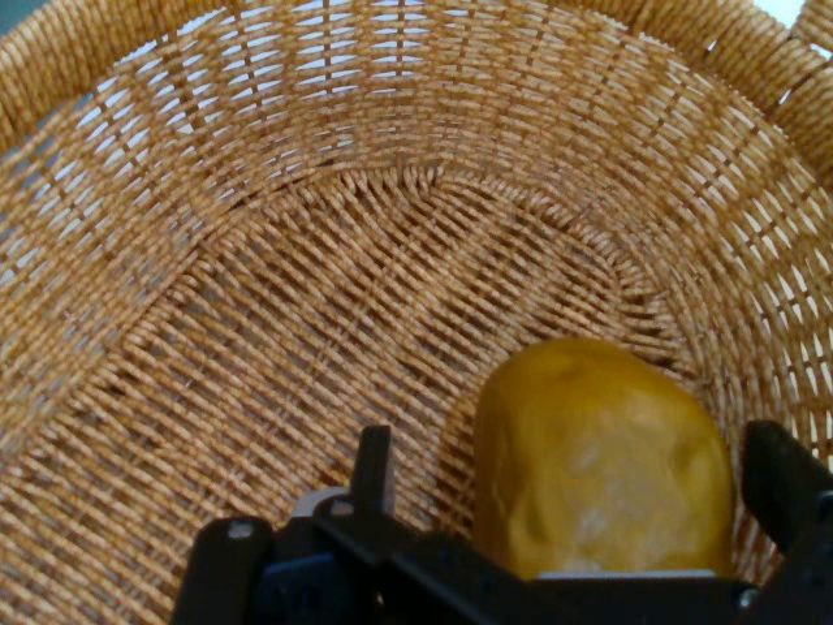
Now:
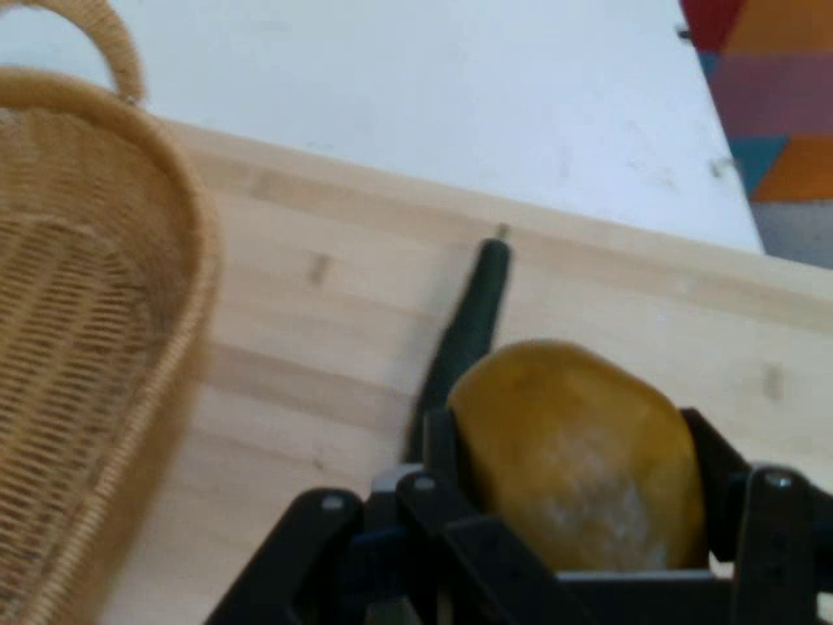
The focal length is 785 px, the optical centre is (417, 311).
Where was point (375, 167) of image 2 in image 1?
out of view
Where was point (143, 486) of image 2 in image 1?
out of view
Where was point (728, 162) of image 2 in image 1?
out of view
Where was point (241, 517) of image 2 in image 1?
out of view
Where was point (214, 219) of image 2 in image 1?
out of view
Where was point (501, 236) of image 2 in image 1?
out of view
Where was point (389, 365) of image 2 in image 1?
out of view
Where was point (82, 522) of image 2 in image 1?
out of view
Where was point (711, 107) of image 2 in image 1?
out of view
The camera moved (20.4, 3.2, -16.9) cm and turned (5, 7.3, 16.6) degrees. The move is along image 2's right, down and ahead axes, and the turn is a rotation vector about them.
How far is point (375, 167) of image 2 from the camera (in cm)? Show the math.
Same point in image 1: out of view, so can't triangulate
Depth: about 48.2 cm
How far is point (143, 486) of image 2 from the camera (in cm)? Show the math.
Same point in image 1: out of view, so can't triangulate
Depth: about 34.0 cm
